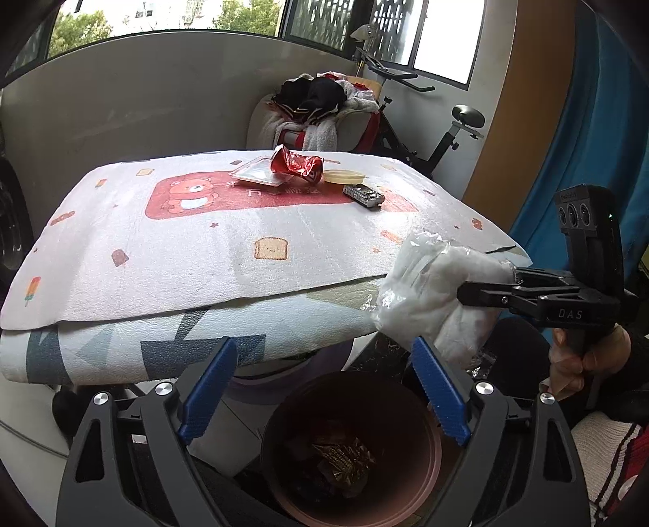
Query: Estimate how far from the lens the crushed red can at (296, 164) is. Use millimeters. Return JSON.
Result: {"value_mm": 444}
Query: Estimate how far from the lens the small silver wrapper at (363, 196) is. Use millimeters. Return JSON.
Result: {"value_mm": 427}
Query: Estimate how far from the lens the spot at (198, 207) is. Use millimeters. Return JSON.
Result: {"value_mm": 345}
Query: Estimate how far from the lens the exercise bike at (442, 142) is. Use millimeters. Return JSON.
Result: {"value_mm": 1205}
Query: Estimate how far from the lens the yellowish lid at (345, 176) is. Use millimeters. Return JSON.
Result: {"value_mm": 449}
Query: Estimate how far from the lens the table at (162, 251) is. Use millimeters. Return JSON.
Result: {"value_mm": 260}
